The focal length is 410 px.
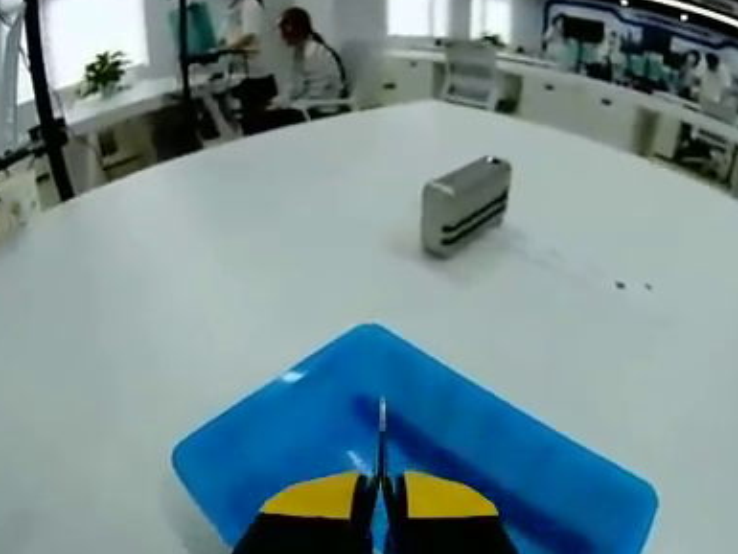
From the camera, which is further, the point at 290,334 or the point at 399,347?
the point at 290,334

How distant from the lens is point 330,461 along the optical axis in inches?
7.61

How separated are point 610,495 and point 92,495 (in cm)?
25.8

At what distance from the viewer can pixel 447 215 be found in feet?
1.09

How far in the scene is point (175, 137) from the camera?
7.206 feet

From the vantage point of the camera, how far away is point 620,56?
13.137 feet

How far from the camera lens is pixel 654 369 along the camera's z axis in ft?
0.78

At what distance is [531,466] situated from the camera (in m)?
0.16

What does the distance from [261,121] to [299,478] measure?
2.33m

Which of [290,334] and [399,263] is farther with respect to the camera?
[399,263]

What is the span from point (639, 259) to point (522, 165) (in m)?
0.28

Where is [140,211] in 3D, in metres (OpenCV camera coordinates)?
(-0.294, -0.084, 0.459)

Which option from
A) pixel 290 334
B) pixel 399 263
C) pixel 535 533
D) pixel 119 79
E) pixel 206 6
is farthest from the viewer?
pixel 119 79

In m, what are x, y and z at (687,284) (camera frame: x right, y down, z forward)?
(0.325, 0.007, 0.321)

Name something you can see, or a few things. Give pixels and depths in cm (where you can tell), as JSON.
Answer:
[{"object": "thin metal tweezers", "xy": [380, 447]}, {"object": "open blue plastic container", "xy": [296, 439], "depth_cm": 19.5}]

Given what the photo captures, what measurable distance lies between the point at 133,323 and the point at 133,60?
425.4cm

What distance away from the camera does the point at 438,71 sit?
2.77m

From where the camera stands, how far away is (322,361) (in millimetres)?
191
